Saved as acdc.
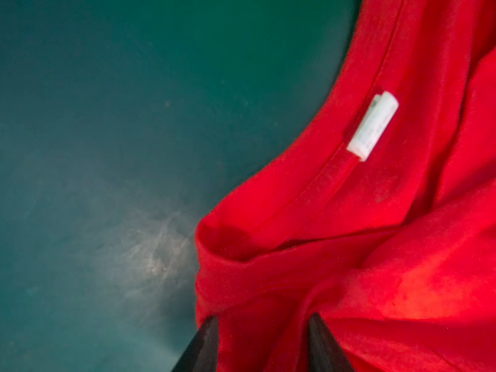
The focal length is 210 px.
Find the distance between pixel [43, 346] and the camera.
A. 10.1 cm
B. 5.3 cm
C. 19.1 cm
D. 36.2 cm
A
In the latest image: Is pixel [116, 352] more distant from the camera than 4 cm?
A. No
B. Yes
B
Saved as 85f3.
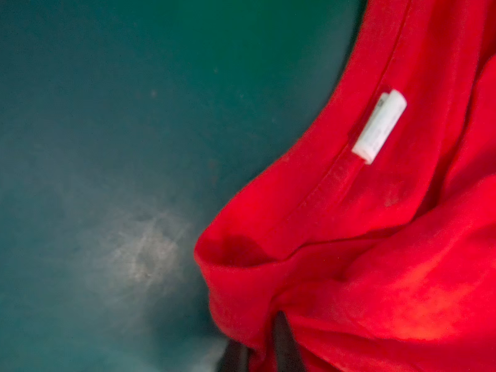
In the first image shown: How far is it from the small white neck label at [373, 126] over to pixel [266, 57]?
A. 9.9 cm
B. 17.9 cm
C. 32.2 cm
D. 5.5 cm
D
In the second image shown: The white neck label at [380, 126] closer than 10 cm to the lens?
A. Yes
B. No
A
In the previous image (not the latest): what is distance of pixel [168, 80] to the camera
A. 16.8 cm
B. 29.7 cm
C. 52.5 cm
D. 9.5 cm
D
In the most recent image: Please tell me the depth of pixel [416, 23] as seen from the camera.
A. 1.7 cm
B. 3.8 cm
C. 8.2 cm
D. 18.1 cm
C
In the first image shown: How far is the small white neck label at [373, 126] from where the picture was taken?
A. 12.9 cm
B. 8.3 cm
B
